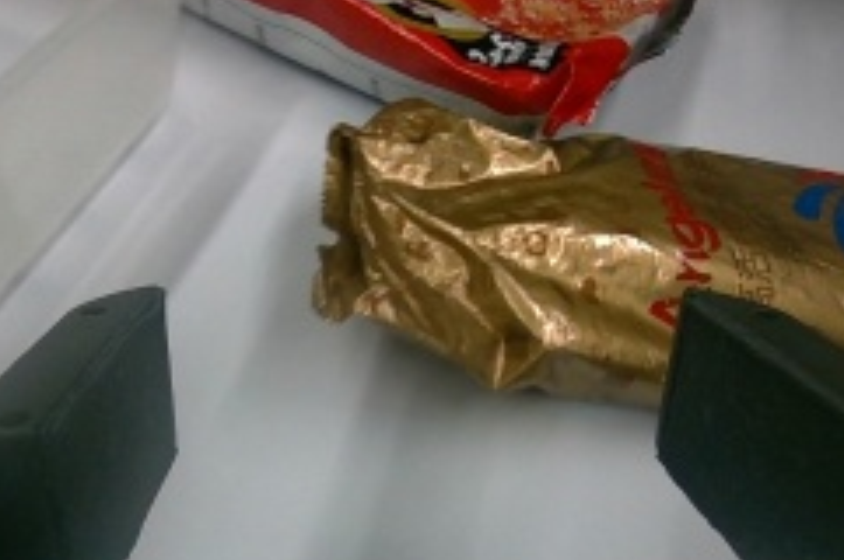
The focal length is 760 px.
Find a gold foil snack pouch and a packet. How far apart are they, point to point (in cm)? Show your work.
Gold foil snack pouch: at (523, 246), depth: about 16.3 cm
Packet: at (488, 26), depth: about 21.7 cm
Offset in the image plane: about 7.1 cm
Depth offset = 21.7 - 16.3 = 5.4 cm
Straight-line distance = sqrt(offset in the image plane^2 + depth offset^2) = sqrt(7.1^2 + 5.4^2) = 8.9 cm
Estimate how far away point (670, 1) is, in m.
0.23
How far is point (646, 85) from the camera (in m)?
0.26
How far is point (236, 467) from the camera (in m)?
0.15
